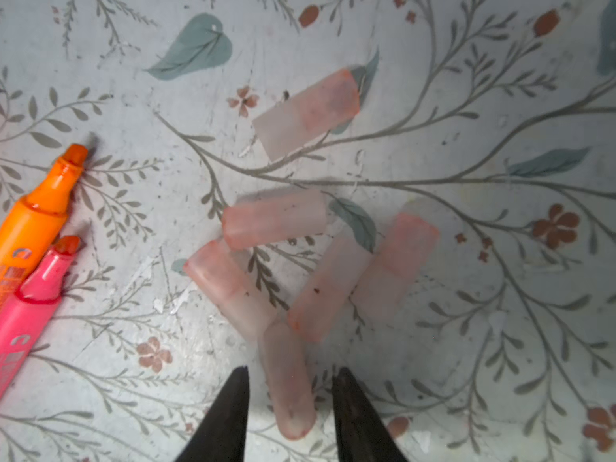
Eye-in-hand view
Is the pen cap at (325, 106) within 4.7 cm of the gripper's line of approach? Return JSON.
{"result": false}
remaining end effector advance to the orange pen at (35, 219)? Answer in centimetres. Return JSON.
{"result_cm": 2.4}
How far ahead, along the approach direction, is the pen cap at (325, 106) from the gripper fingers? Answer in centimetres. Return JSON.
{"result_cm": 3.6}
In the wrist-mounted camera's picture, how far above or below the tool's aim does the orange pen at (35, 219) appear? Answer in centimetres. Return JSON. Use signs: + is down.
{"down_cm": -4.9}
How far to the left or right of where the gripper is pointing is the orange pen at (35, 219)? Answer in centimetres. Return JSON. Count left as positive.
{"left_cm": 9.4}
